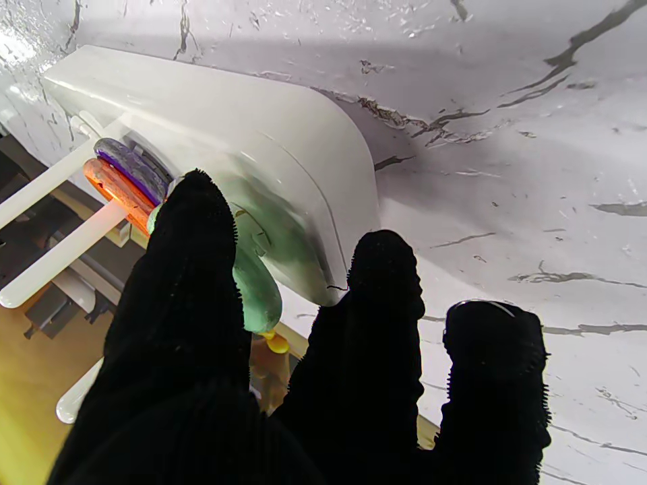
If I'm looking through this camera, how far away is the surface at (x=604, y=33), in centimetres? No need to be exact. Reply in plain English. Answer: Its depth is about 8 cm.
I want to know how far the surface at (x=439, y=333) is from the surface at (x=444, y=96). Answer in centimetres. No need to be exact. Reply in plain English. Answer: Somewhere around 14 cm.
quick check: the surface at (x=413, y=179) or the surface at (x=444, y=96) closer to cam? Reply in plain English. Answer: Closer: the surface at (x=444, y=96)
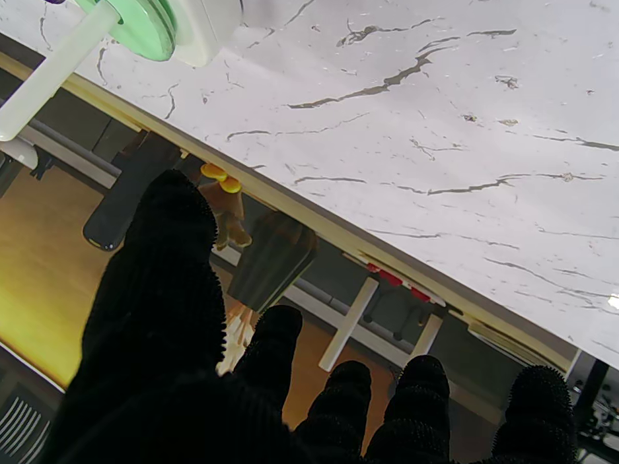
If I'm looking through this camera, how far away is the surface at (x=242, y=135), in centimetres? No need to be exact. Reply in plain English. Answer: Its depth is about 36 cm.
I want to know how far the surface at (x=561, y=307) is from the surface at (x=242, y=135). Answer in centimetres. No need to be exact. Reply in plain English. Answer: Somewhere around 32 cm.
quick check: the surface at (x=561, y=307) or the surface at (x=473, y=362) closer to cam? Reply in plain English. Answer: Closer: the surface at (x=561, y=307)
